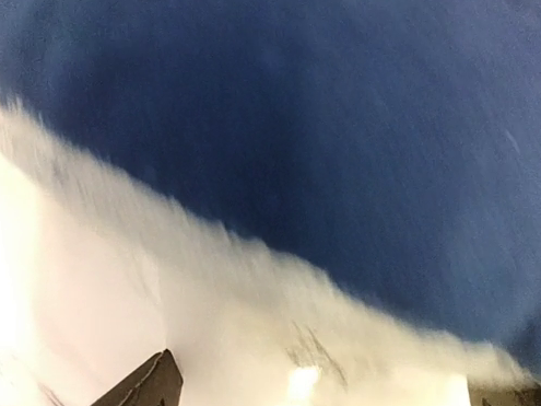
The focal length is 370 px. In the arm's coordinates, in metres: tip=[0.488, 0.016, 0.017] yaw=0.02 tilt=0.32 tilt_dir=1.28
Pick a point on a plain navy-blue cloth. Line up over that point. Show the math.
Plain navy-blue cloth: at (414, 101)
Spot straight below the gripper: (321, 361)
Offset right in the image ≈ 0.023 m
Offset up in the image ≈ 0.074 m
Image right, in the arm's axes = (cos(yaw), sin(yaw)) = (cos(0.02), sin(0.02)) = (1.000, 0.020)
Image up, in the arm's axes = (-sin(yaw), cos(yaw)) = (-0.020, 1.000)
Move = offset right * image right + offset up * image up = 0.023 * (1.000, 0.020) + 0.074 * (-0.020, 1.000) = (0.022, 0.074) m
Target = tip + move = (0.488, 0.016) + (0.022, 0.074) = (0.510, 0.090) m
Distance to move = sqrt(0.022^2 + 0.074^2) = 0.077 m
Lined up before the move (within 0.02 m)? 0.077 >= 0.02, so no
